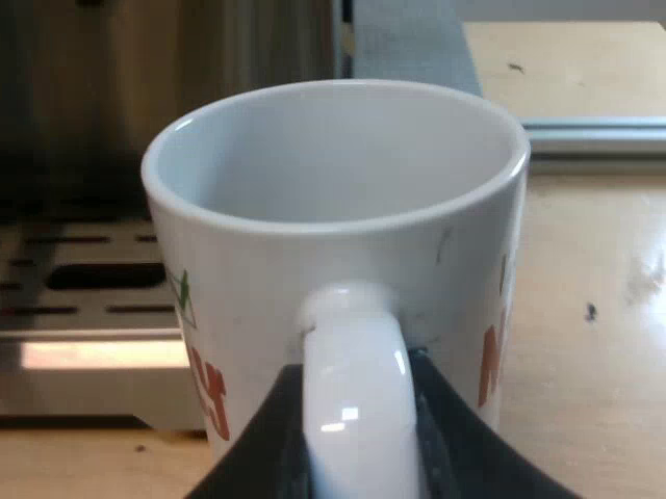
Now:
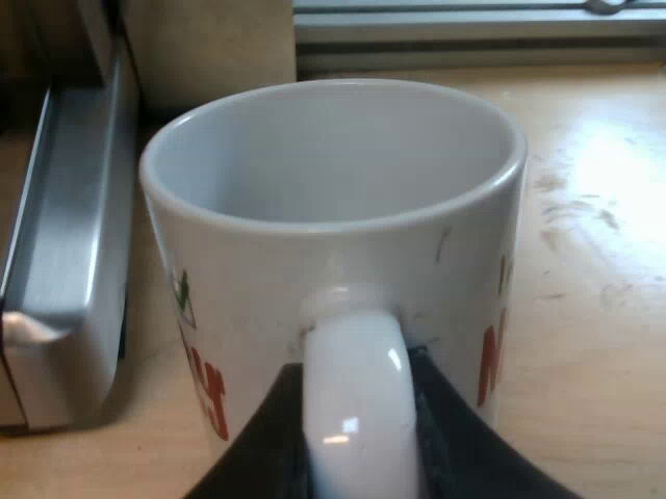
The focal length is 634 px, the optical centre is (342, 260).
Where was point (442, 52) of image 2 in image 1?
[588, 158]
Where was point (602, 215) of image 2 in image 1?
out of view
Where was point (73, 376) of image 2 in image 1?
hidden
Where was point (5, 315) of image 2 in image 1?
hidden
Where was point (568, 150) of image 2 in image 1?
out of view
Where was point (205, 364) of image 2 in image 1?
on the gripper
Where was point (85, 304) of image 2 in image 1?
hidden
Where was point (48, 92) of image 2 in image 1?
hidden
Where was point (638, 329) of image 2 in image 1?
out of view
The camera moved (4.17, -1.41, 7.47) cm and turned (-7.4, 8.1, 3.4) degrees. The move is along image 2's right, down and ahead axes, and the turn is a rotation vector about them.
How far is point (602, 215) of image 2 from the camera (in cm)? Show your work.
Match in image 1: out of view, so can't triangulate
Depth by eye ≈ 30.4 cm
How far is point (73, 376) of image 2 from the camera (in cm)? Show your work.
Match in image 1: hidden, so can't triangulate
Depth by eye ≈ 19.7 cm
